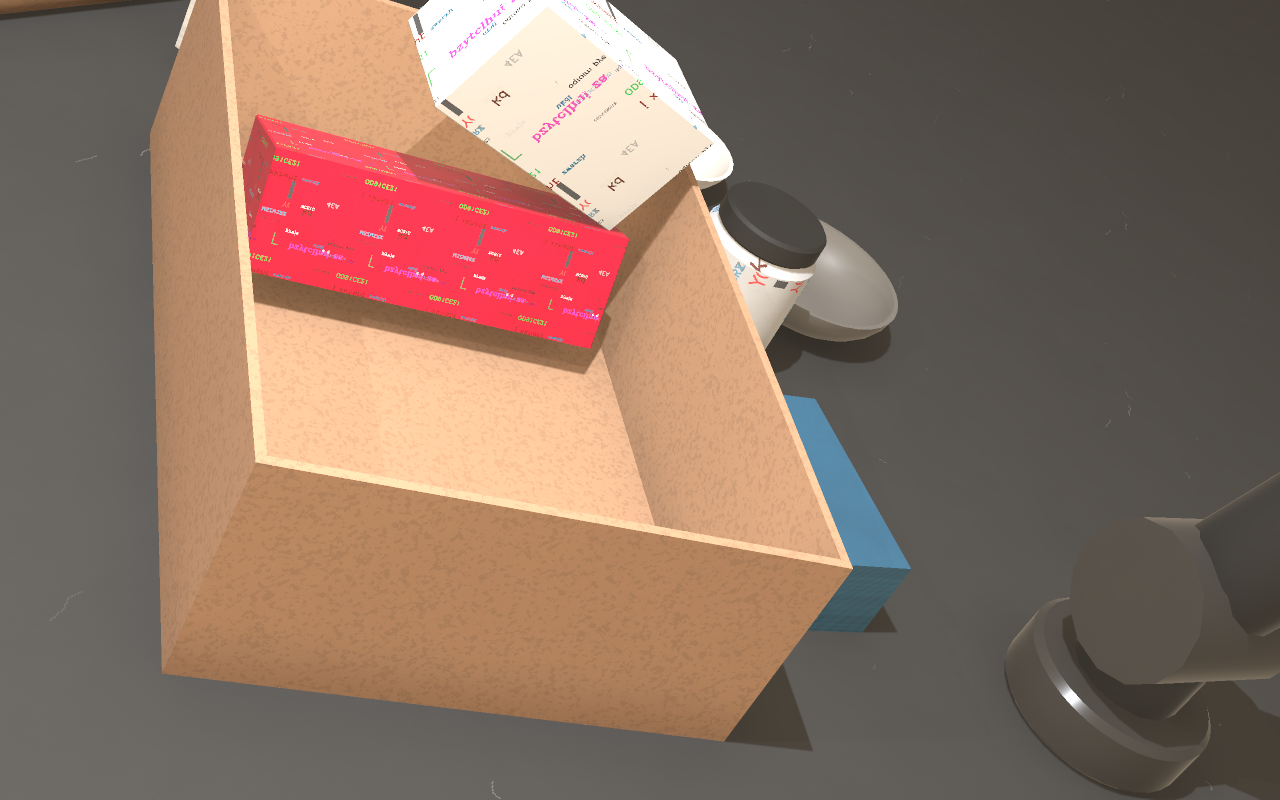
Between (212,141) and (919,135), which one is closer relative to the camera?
(212,141)

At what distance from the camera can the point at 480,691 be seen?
2.440ft

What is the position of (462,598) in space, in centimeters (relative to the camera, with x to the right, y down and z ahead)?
(-7.1, 8.0, 70.1)

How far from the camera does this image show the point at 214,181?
78.5cm

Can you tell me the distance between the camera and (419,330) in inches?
36.75

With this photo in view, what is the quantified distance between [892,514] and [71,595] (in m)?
0.485

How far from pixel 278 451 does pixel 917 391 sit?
1.546ft

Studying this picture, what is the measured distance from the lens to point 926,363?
116.4cm

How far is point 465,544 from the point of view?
2.230ft

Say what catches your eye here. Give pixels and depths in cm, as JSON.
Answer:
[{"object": "box", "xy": [424, 234], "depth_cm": 89.3}]

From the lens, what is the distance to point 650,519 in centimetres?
90.1

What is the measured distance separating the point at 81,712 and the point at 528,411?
322mm

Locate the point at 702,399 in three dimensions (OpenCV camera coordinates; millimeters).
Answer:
(31, 0, 879)

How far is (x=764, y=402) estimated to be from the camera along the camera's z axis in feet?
2.705

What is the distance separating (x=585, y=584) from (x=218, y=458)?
0.154 meters

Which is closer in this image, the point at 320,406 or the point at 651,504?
the point at 320,406

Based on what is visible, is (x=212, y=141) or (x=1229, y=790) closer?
(x=212, y=141)

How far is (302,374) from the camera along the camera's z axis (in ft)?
2.832
